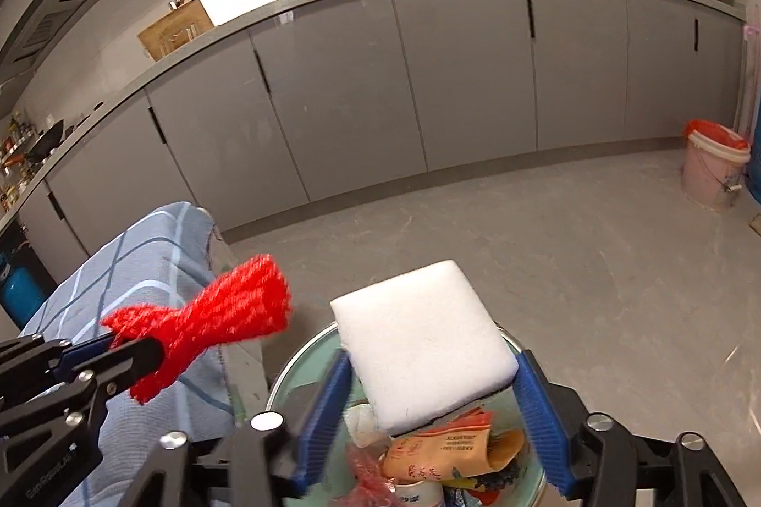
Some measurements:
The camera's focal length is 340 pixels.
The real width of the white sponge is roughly 5.3 cm.
